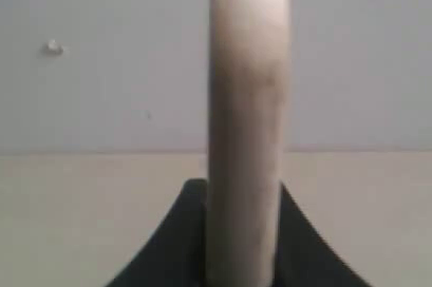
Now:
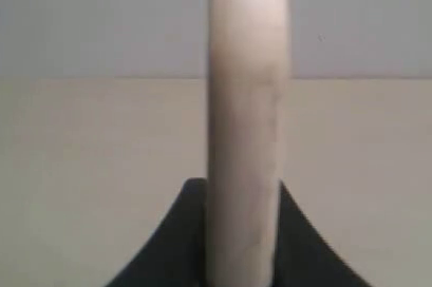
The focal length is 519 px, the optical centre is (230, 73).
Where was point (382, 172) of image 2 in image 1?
hidden
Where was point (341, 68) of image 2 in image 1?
[169, 143]
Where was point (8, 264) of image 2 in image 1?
out of view
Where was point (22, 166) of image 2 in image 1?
out of view
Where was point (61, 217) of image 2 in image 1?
out of view
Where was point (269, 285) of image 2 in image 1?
on the gripper
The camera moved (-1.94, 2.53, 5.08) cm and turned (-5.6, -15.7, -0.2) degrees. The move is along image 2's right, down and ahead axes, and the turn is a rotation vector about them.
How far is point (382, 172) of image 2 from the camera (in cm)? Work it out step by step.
In image 1: hidden, so can't triangulate
Depth by eye ≈ 36.1 cm
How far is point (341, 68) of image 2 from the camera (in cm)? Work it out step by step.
In image 1: (169, 143)
Lens distortion: small
With the camera's turn undone = (169, 143) rotated by (5.6, 15.7, 0.2) degrees = (312, 92)
Shift in x = 312 − 341 = -29 px
Pixels from centre = 312 − 230 = 82 px
Depth = (focal length × move right − pixels from centre × move ahead) ÷ shift = (519 × (-1.94) − 82 × 5.08) ÷ (-29) = (-1006.86 − 416.56) ÷ (-29) = -1423.42 ÷ (-29) = 49.1 cm
